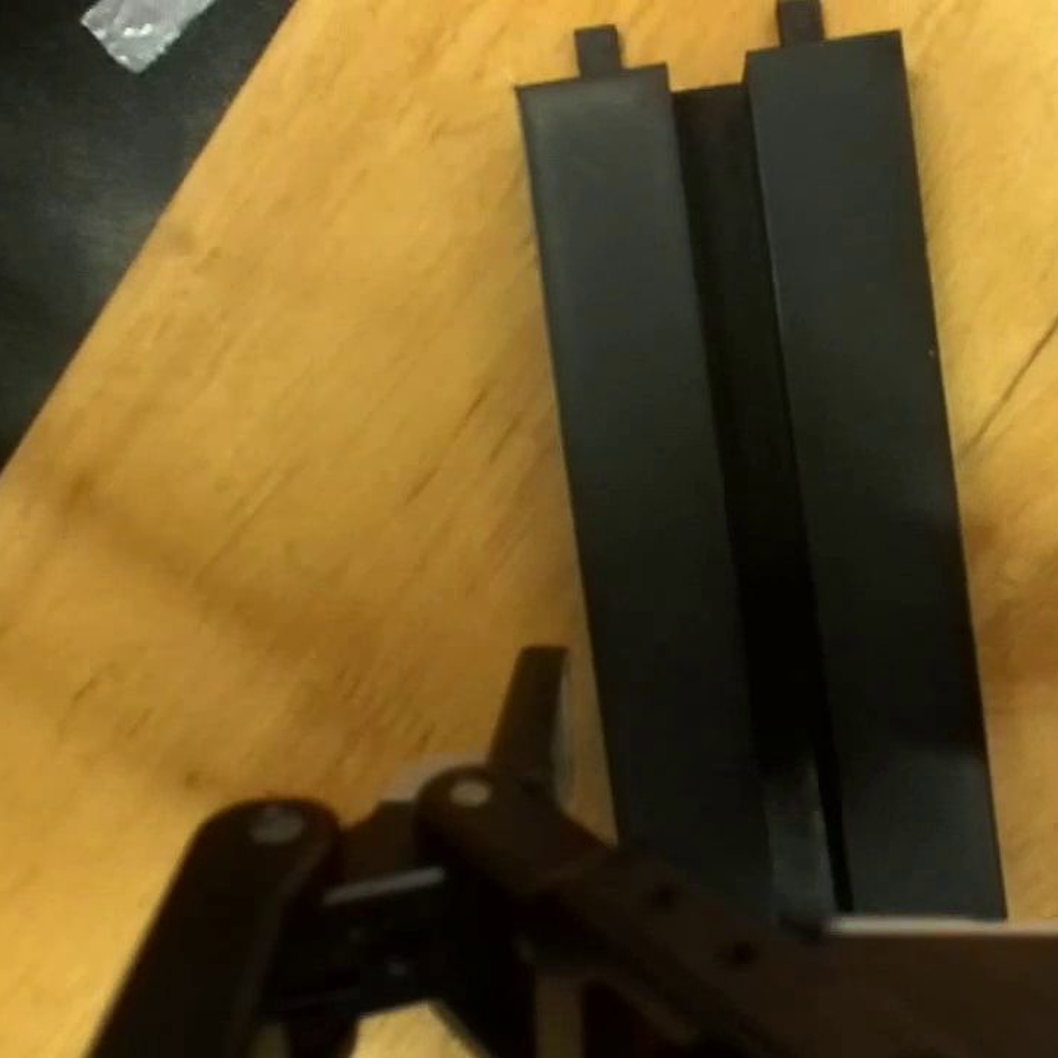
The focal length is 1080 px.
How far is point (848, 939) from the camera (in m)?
0.091
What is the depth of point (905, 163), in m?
0.178
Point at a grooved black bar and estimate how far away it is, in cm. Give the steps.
Pixel: (833, 127)
Edge pixels: (802, 491), (952, 472)
Apparent size = √((952 - 802)² + (491 - 472)²) = 151 px
Actual size ≈ 2.5 cm
Depth = focal length × actual size / apparent size = 1080 × 2.5 / 151 = 17.9 cm
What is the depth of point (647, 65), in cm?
19.0
